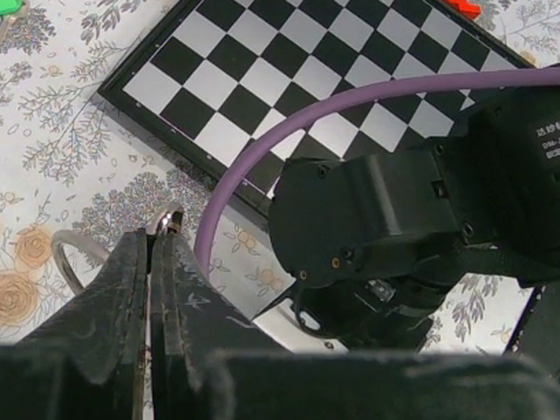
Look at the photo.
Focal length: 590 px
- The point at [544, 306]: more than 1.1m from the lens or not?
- Nope
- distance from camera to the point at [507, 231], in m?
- 0.281m
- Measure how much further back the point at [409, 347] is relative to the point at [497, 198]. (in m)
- 0.090m
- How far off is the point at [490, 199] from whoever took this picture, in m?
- 0.285m
